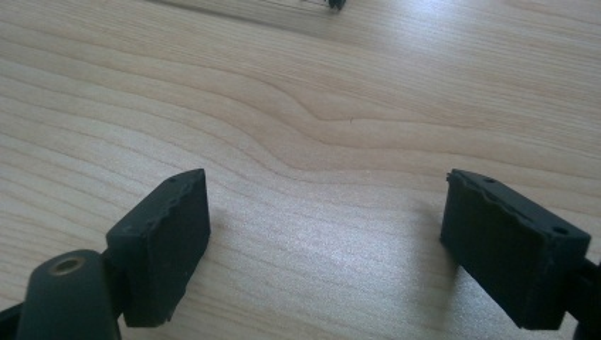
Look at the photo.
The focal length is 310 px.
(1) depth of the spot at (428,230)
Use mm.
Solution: Approx. 105 mm.
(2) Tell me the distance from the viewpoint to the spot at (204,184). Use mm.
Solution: Approx. 87 mm.
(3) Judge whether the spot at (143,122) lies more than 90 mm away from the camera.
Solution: Yes.
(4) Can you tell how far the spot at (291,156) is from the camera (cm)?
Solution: Approx. 11.9 cm.
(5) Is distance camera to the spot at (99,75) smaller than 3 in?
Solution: No.
